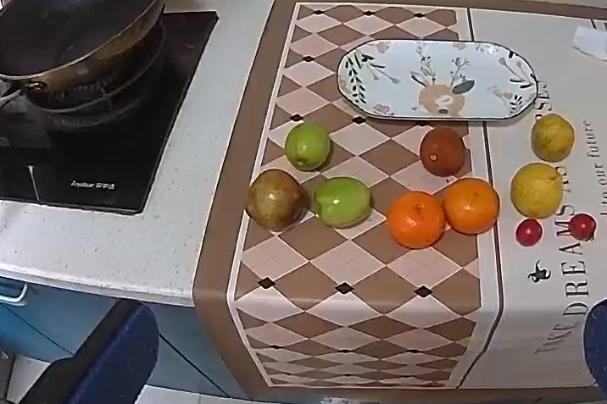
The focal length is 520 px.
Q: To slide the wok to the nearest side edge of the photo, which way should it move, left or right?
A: left
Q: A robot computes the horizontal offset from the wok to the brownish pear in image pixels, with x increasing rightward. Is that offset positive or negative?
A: positive
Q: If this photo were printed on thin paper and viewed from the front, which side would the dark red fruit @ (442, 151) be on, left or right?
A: right
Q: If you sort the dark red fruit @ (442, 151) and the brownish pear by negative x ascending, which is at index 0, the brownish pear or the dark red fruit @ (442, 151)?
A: the dark red fruit
